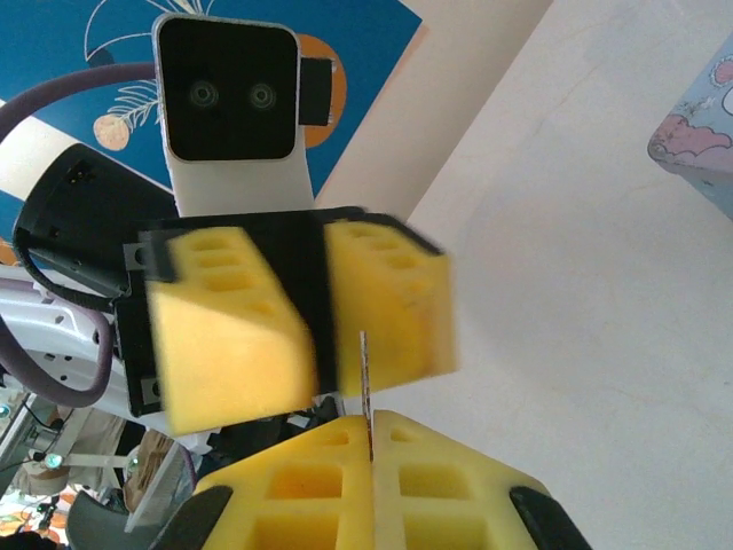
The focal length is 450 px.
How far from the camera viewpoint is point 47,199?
18.7 cm

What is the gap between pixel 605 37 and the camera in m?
0.460

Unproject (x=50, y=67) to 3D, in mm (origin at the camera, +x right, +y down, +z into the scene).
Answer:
(-429, -284, 612)

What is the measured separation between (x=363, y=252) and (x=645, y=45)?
424mm

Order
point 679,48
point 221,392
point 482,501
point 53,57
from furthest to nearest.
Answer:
point 53,57 → point 679,48 → point 221,392 → point 482,501

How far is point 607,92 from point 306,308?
0.397m

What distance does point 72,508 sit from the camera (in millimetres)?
989

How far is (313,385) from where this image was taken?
3.27 inches

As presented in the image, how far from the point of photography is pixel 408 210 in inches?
29.94

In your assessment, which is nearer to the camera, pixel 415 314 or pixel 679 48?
pixel 415 314

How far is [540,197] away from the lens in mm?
428

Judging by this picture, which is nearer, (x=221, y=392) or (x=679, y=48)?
(x=221, y=392)

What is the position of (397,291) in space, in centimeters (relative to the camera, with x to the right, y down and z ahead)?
(0.8, 0.4, 10.1)

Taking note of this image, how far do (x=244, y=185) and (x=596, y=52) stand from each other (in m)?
0.462

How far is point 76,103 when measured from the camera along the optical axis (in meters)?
0.634

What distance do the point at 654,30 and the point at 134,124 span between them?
2.129 ft

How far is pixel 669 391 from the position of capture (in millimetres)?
244
